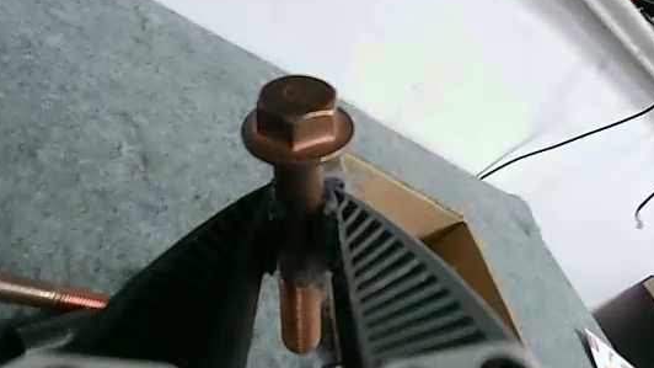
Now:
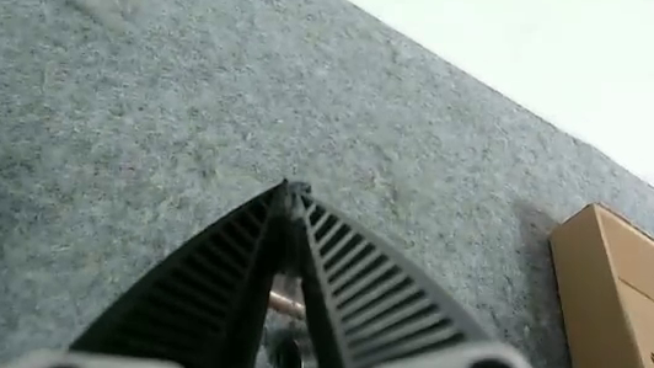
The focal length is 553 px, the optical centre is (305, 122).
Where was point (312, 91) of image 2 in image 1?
[43, 61]
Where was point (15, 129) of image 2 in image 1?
out of view
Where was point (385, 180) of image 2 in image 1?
[134, 148]
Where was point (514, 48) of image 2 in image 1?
[265, 12]
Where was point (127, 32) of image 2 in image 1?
out of view
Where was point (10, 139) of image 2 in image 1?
out of view
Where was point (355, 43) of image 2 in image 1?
[98, 9]
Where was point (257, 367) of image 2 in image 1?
out of view
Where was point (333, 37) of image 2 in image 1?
[70, 3]
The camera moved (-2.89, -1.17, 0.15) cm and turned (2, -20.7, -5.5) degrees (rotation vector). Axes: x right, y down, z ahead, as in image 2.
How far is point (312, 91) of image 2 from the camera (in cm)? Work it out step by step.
Match in image 1: (43, 61)
Lens distortion: small
With the camera's turn undone = (43, 61) rotated by (-2, 20.7, 5.5) degrees = (266, 72)
Disparity in x = 266 - 312 = -46 px
Pixels from centre = 266 - 305 = -39 px
Depth = (focal length * move right - pixels from centre * move ahead) / disparity = (553 * (-2.89) - (-39) * 0.15) / (-46) = (-1598.17 - (-5.85)) / (-46) = -1592.32 / (-46) = 34.6 cm
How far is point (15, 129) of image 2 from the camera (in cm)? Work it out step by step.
Match in image 1: out of view, so can't triangulate
Depth by eye ~ 22.2 cm
